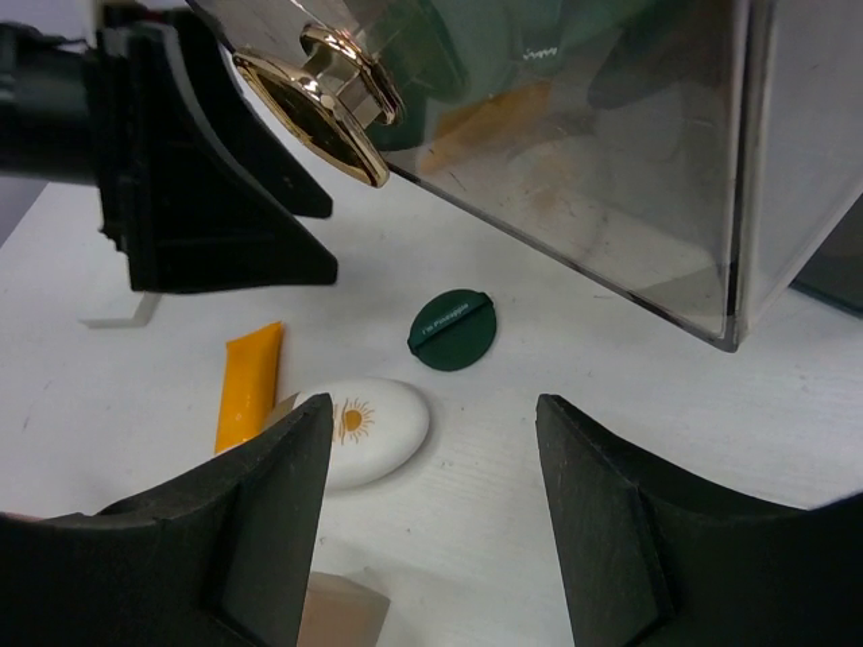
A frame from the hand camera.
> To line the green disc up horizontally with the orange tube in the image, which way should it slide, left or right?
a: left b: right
a
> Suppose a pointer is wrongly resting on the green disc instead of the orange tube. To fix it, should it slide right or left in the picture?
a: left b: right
a
